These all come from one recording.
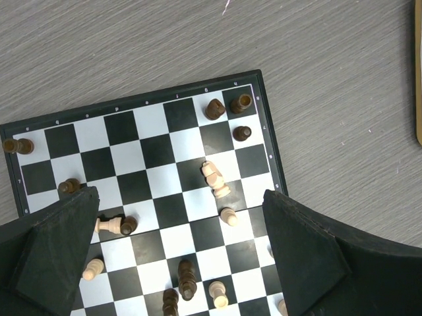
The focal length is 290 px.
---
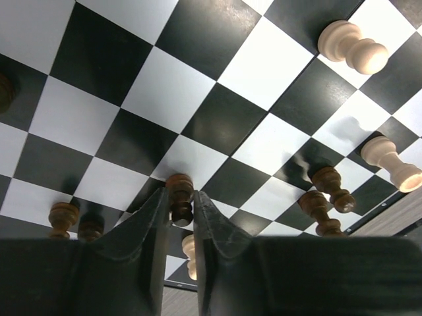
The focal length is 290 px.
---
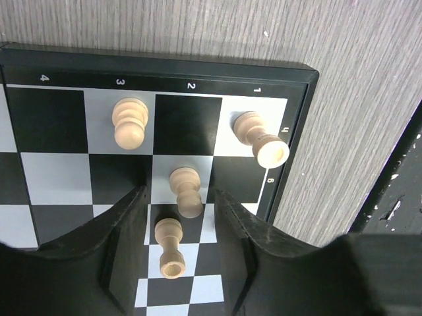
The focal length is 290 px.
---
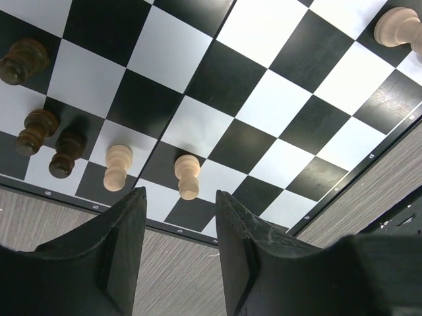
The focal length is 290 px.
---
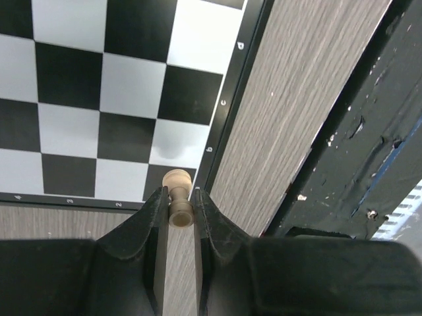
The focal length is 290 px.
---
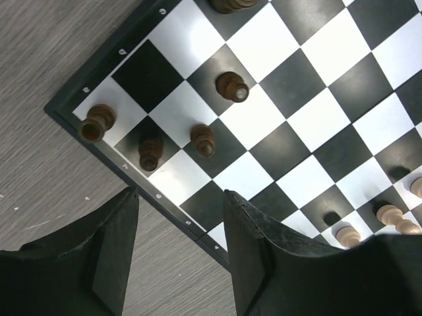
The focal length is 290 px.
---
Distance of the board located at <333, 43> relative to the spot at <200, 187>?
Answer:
Approx. 12.3 cm.
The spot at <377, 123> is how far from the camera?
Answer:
Approx. 20.1 cm.
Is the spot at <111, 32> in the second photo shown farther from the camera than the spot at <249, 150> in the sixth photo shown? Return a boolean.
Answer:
False
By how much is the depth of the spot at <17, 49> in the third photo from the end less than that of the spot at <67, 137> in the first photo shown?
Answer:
16.7 cm.
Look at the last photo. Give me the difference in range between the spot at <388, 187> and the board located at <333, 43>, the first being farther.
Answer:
Approx. 4.7 cm.
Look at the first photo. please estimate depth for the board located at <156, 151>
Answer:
Approx. 29.4 cm.
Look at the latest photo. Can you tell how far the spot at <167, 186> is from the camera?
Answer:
Approx. 19.9 cm.
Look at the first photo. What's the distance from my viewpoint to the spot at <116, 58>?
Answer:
Approx. 30.5 cm.
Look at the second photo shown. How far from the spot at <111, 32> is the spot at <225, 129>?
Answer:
Approx. 6.9 cm.
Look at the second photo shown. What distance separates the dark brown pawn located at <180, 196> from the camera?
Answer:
Approx. 14.9 cm.
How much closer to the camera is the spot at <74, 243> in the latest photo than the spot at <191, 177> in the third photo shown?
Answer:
7.5 cm.
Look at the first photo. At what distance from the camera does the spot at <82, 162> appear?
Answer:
Approx. 28.4 cm.
